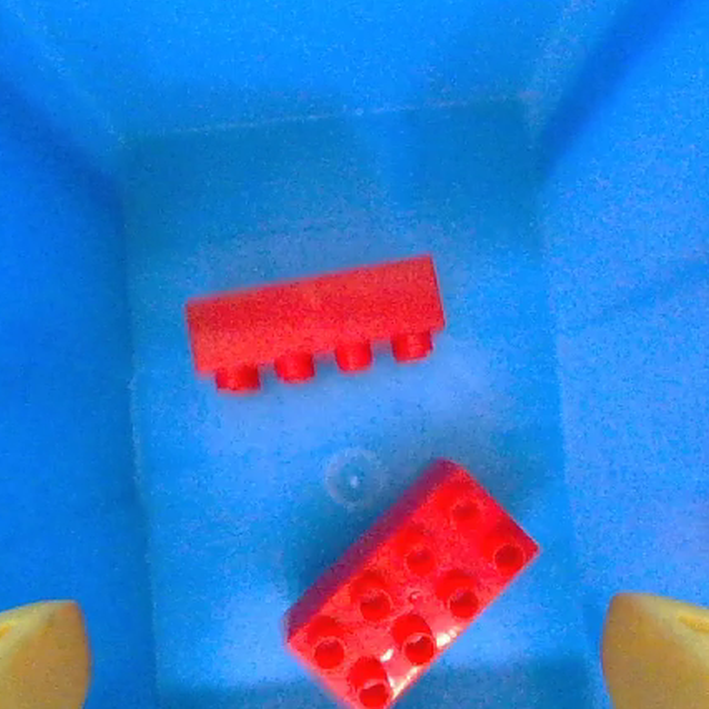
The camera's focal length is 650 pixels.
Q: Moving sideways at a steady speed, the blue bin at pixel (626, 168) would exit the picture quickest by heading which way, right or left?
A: right
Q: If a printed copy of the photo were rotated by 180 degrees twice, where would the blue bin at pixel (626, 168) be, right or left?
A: right
